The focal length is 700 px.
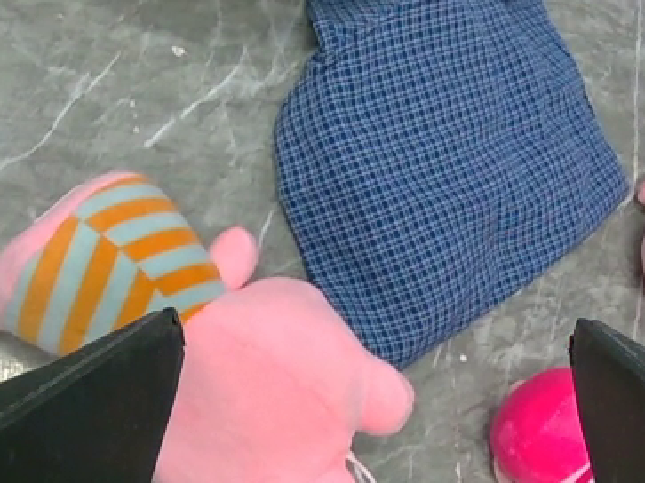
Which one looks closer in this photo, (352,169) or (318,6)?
(352,169)

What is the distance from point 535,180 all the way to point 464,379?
14.3 cm

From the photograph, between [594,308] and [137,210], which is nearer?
[137,210]

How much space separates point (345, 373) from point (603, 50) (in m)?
0.429

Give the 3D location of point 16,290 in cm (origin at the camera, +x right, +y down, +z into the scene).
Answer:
(-12.2, 2.0, 29.6)

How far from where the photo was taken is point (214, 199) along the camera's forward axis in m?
0.405

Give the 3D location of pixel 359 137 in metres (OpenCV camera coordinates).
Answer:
(0.022, -0.059, 0.399)

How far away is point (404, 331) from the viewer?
0.396m

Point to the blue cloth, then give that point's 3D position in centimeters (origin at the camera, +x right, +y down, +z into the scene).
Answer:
(432, 157), at (6.7, -5.1, 41.8)

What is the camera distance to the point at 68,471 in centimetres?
10.5

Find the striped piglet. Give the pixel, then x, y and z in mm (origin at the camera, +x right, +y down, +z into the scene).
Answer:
(217, 379), at (-43, 57, 295)

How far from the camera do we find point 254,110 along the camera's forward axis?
0.432 meters

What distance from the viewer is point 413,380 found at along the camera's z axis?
0.421 meters

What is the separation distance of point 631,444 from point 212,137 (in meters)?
0.344

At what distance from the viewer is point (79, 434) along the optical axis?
0.108m

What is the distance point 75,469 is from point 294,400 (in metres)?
0.194

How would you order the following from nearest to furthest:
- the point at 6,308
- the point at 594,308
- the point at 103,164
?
the point at 6,308, the point at 103,164, the point at 594,308

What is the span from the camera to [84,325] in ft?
0.998

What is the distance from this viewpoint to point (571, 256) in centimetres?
50.3
